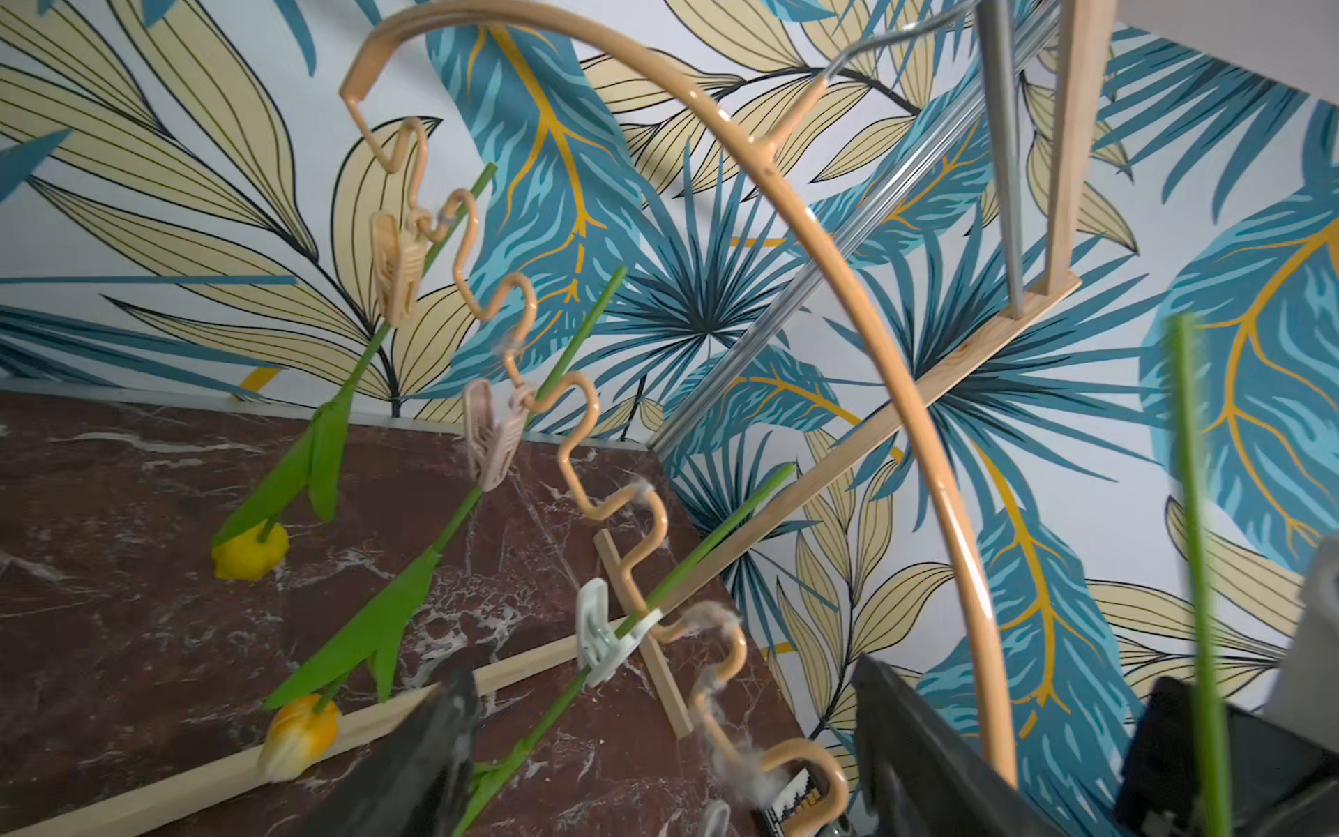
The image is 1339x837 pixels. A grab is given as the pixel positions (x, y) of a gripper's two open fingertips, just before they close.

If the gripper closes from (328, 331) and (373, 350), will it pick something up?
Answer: No

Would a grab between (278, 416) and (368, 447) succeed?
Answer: Yes

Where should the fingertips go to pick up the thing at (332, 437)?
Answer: [[316, 402], [359, 414]]

